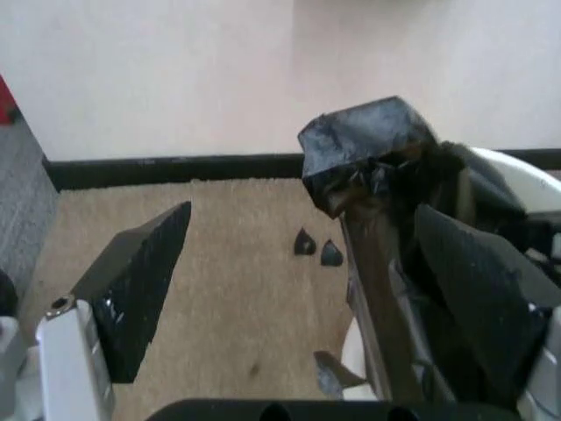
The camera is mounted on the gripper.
Which has more distance from the camera: the bag @ (372, 153) or the point at (247, 66)? Answer: point at (247, 66)
Identify whichever of the point at (301, 18) and the point at (440, 61) lies farther from the camera. Answer: point at (440, 61)
Could you figure out which of the point at (419, 297) and the point at (14, 267) is farther away? Answer: point at (14, 267)
Compute the depth of the point at (392, 149) in camera coordinates. I need it in centimetres. Digits only. Answer: 25.1
What's the depth to the point at (483, 82)? I need it in centimetres. Digits only. Answer: 56.5
